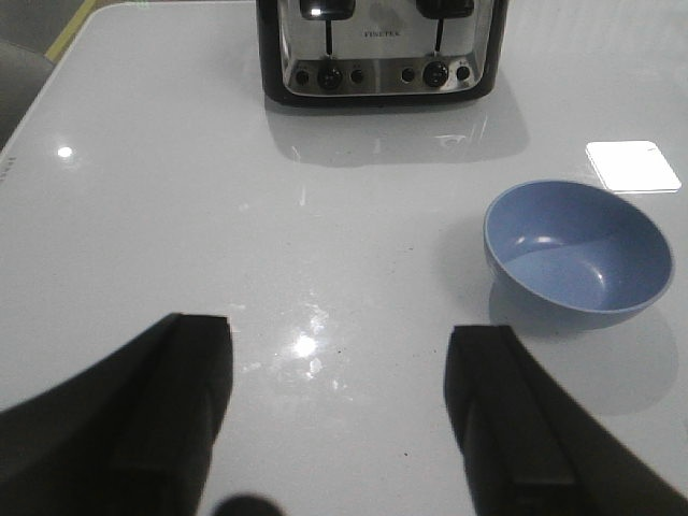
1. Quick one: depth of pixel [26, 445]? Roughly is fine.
Roughly 7 cm from the viewpoint.
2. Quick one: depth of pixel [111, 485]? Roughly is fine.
Roughly 7 cm from the viewpoint.
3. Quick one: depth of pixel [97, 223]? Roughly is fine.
Roughly 49 cm from the viewpoint.
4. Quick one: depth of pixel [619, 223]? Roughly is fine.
Roughly 43 cm from the viewpoint.
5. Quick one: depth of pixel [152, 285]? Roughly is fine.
Roughly 44 cm from the viewpoint.
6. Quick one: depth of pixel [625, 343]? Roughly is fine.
Roughly 40 cm from the viewpoint.
